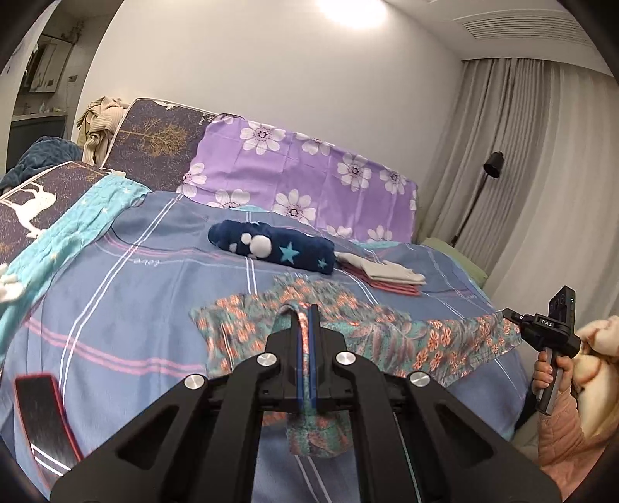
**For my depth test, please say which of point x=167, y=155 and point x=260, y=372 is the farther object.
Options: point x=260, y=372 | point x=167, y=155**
point x=167, y=155

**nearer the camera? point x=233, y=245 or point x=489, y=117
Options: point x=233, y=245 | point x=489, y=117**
point x=233, y=245

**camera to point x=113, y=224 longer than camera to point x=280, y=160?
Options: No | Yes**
No

